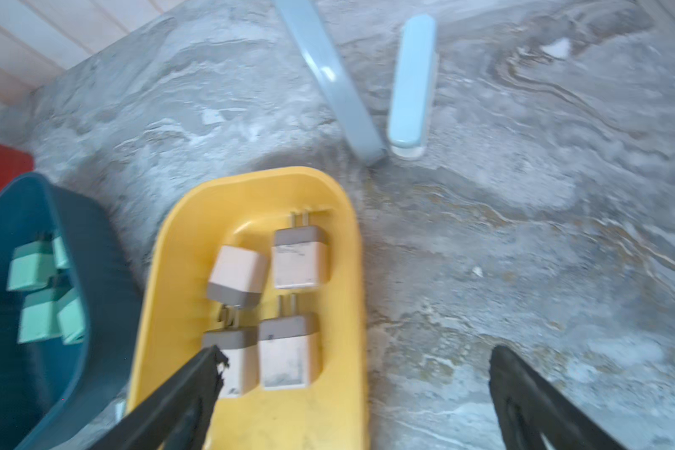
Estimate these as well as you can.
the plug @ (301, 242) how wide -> ~4.5 cm.
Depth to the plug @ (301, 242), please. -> ~23.0 cm.
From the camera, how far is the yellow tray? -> ~22.1 cm.
